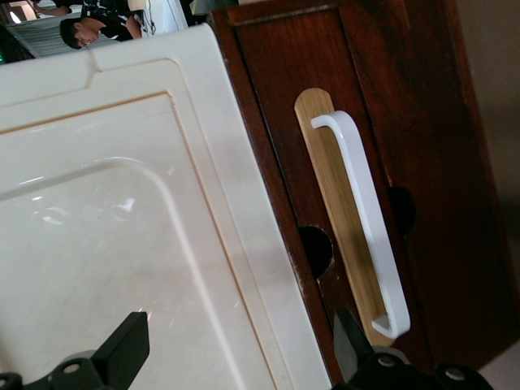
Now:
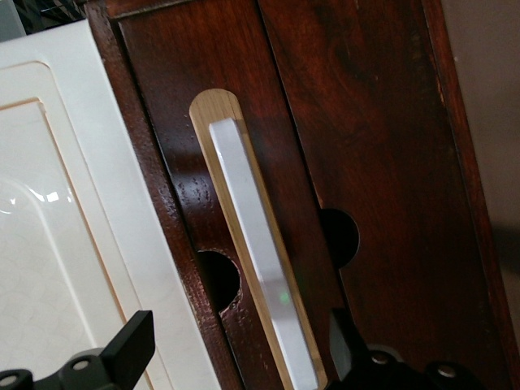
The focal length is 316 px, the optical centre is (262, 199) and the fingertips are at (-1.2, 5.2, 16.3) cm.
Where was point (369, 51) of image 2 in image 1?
[418, 64]
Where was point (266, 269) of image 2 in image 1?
[376, 232]
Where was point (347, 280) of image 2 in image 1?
[410, 244]
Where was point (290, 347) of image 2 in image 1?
[393, 298]
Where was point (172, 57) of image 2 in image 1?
[279, 60]
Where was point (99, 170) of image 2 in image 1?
[220, 156]
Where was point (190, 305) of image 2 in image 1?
[295, 274]
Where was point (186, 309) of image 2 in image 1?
[291, 278]
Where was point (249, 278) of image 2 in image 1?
[342, 246]
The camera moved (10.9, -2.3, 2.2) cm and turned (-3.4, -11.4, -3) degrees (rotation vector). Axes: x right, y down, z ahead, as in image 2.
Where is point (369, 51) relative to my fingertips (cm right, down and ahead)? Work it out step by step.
In image 1: (418, 64)
Lens distortion: small
Without the rotation = (418, 64) rotated by (3.4, 11.4, 3) degrees = (522, 32)
Disparity in x = 522 - 369 = 153 px
Pixels from centre = 522 - 262 = 260 px
Depth = (focal length * move right - pixels from centre * move ahead) / disparity = (316 * 10.9 - 260 * 2.2) / 153 = (3444.4 - 572) / 153 = 2872.4 / 153 = 18.8 cm
Right of the camera = (x - centre x) * depth / focal length = (369 - 262) * 18.8 / 316 = 6.4 cm
Down from the camera = (y - centre y) * depth / focal length = (51 - 199) * 18.8 / 316 = -8.8 cm
Offset = (right, down, depth) - fingertips = (6.4, -8.8, 18.8) - (-1.2, 5.2, 16.3) = (7.6, -14.0, 2.5) cm
Between the fingers? no
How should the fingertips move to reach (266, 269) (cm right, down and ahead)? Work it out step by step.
In image 1: (376, 232)
Lens distortion: small
Without the rotation = (376, 232) rotated by (3.4, 11.4, 3) degrees = (451, 224)
Disparity in x = 451 - 266 = 185 px
Pixels from centre = 451 - 262 = 189 px
Depth = (focal length * move right - pixels from centre * move ahead) / disparity = (316 * 10.9 - 189 * 2.2) / 185 = (3444.4 - 415.8) / 185 = 3028.6 / 185 = 16.4 cm
Right of the camera = (x - centre x) * depth / focal length = (266 - 262) * 16.4 / 316 = 0.2 cm
Down from the camera = (y - centre y) * depth / focal length = (269 - 199) * 16.4 / 316 = 3.6 cm
Offset = (right, down, depth) - fingertips = (0.2, 3.6, 16.4) - (-1.2, 5.2, 16.3) = (1.4, -1.6, 0.1) cm
Between the fingers? maybe
